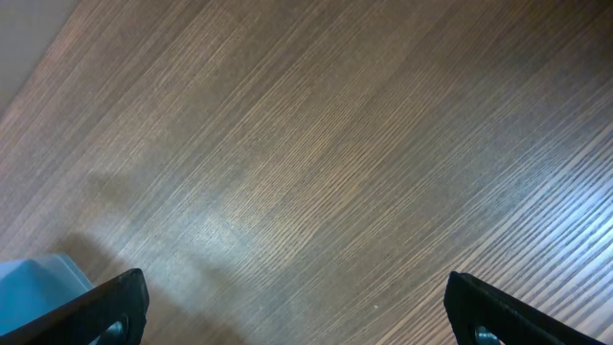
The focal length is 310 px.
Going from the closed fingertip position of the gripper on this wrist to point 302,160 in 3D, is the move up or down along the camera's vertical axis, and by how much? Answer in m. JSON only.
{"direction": "up", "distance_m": 0.046}

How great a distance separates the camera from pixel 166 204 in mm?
348

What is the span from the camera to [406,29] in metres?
0.299

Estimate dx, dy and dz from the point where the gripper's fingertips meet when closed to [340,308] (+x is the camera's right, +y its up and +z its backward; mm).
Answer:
(38, -105, -223)

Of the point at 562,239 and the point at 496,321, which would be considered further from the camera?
the point at 562,239

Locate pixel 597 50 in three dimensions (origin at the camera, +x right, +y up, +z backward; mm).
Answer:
(260, 107, -273)

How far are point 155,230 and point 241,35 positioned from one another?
0.770 feet

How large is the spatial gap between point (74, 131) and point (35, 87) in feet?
0.248

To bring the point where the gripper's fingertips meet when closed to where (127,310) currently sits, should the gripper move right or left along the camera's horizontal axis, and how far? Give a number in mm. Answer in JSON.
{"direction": "left", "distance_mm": 47}

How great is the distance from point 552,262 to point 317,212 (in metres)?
0.222

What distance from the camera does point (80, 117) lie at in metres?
0.363

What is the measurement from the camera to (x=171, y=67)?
0.342 m

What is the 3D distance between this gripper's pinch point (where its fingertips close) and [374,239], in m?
0.229

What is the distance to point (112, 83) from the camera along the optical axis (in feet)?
1.165

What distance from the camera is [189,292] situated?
34.6cm

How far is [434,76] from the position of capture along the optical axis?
0.972 feet

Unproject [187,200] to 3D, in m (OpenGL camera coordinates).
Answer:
(-0.129, -0.033, -0.343)

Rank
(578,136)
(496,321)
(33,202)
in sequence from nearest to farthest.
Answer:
(496,321) → (578,136) → (33,202)

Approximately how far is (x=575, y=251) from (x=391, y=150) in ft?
0.616

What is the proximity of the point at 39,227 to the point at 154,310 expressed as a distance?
0.589 ft

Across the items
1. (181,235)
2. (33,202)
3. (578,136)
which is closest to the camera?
(578,136)

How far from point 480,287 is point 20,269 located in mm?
443

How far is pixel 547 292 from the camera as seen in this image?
11.22 inches

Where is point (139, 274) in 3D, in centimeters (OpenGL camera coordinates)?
(-4.9, -3.1, -9.2)

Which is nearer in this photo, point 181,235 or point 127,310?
point 127,310

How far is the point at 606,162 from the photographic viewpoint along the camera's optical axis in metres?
0.274

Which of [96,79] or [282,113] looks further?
[96,79]
